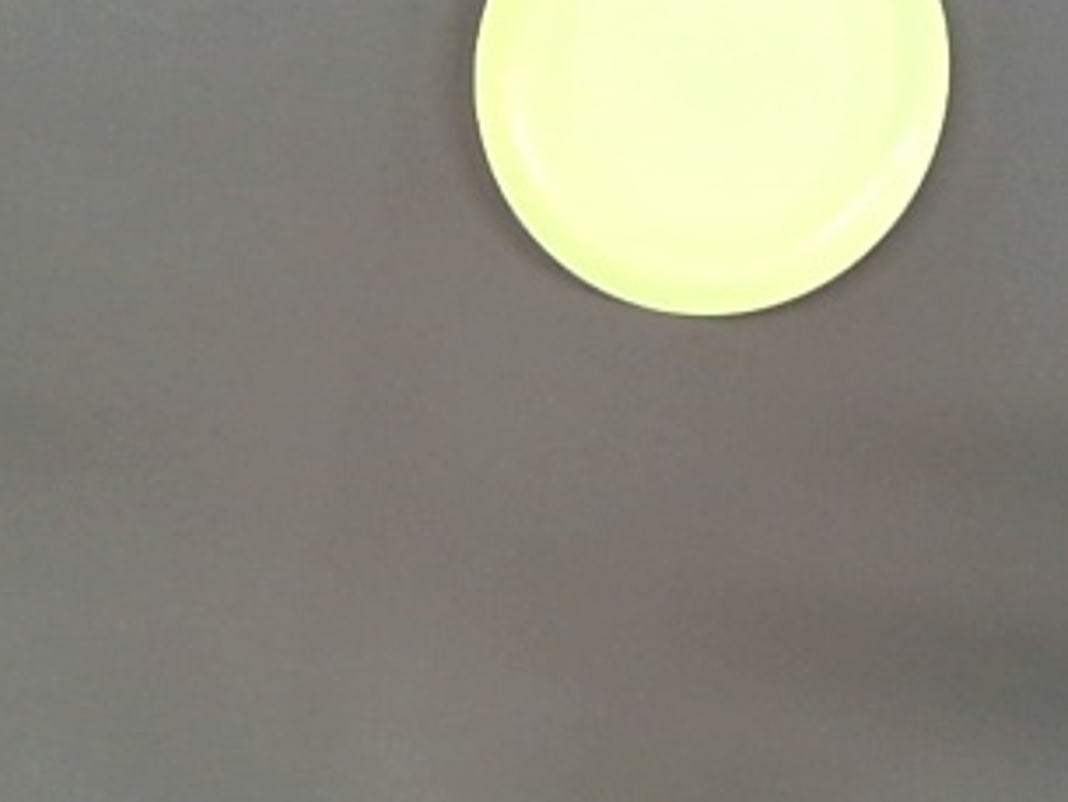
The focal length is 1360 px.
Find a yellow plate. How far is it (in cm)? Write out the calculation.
Pixel: (709, 82)
Edge pixels: (477, 73), (947, 73)
Apparent size = 947 - 477 = 470 px
Physical size ≈ 18.5 cm
Distance from the camera = focal length * physical size / apparent size = 1360 * 18.5 / 470 = 53.5 cm
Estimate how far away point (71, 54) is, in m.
0.56
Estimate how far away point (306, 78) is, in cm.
55.4
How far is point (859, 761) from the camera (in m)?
0.63
